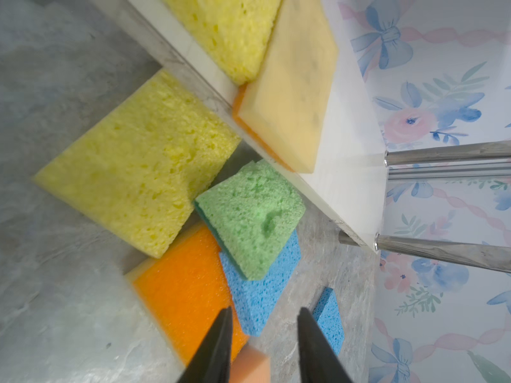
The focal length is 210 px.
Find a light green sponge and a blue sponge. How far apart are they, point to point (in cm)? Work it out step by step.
Light green sponge: pixel (251, 209), depth ≈ 17.1 cm
Blue sponge: pixel (255, 296), depth ≈ 18.5 cm
Gap in the image plane ≈ 7.0 cm
Depth gap = 18.5 − 17.1 = 1.4 cm
Distance = √(gap in the image plane² + depth gap²) = √(7.0² + 1.4²) = 7.1 cm
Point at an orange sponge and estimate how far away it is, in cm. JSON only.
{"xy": [180, 286], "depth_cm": 15.1}
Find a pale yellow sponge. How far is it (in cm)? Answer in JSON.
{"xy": [132, 174], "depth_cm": 13.0}
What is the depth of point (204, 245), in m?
0.165
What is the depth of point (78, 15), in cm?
12.3
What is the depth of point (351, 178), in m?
0.281
